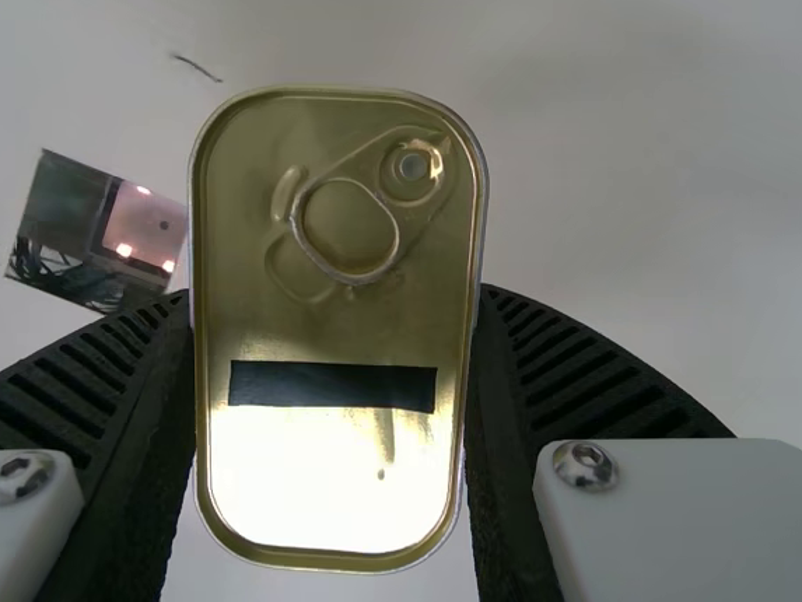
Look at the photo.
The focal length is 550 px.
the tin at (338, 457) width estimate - 53 millimetres
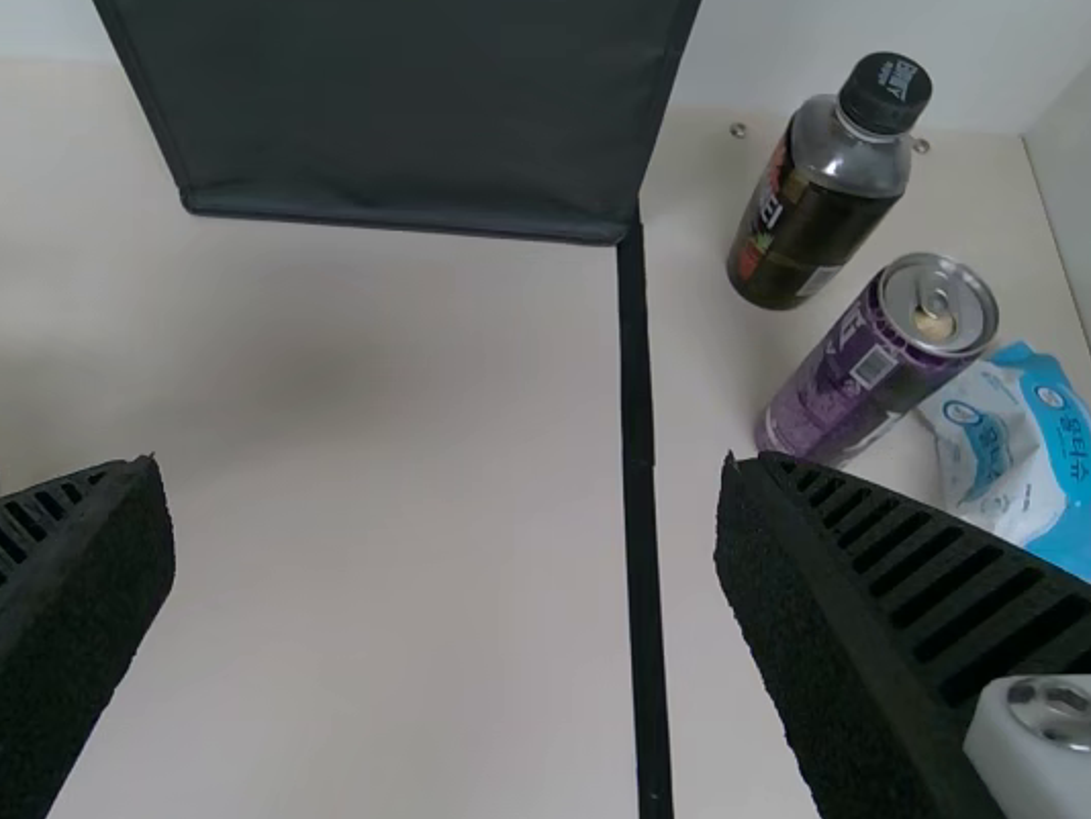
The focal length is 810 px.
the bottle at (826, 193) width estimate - 70 millimetres
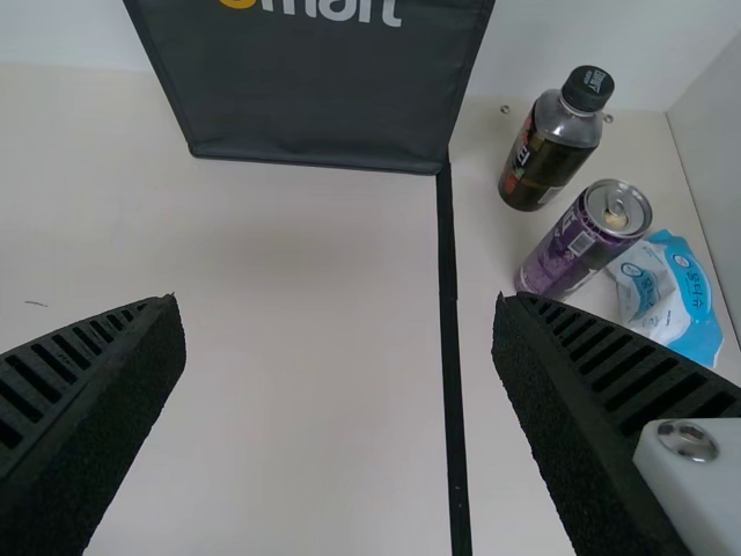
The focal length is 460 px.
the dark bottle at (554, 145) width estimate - 70 millimetres
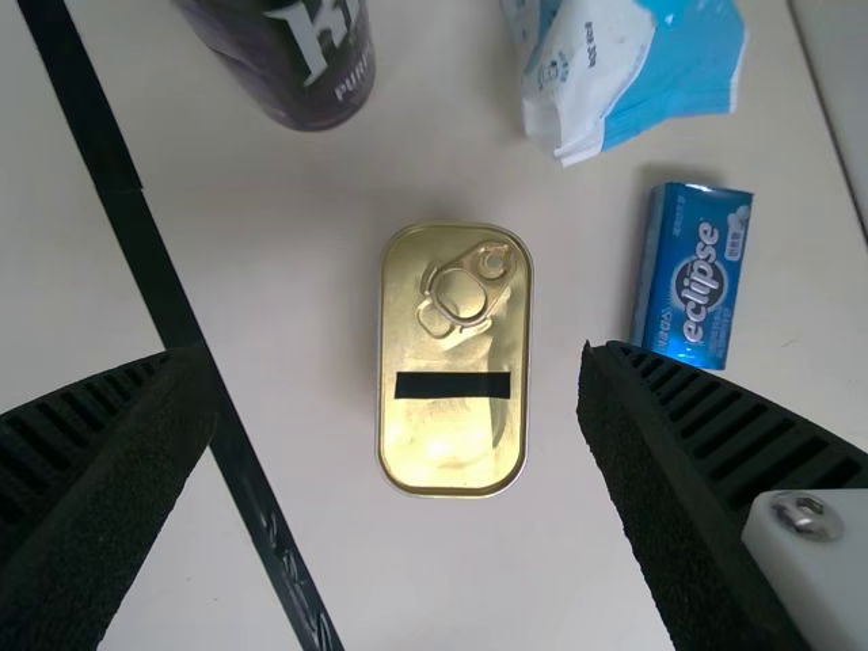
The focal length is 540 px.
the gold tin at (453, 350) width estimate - 52 millimetres
